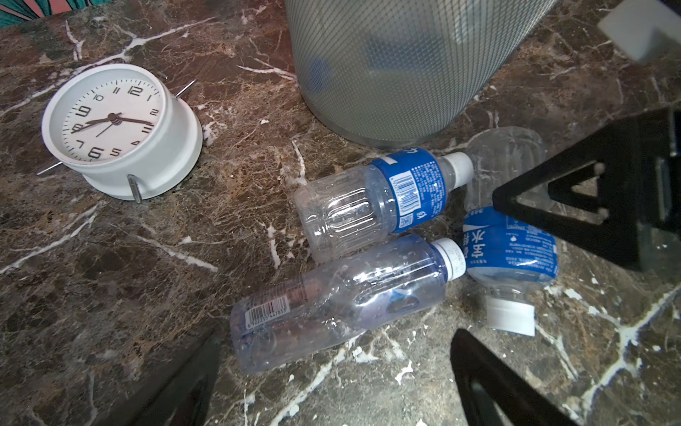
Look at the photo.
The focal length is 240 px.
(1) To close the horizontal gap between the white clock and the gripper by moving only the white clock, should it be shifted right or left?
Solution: right
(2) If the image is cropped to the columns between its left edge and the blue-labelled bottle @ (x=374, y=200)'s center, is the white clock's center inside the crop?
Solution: yes
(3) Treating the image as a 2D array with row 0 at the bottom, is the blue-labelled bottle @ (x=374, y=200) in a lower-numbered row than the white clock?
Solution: yes
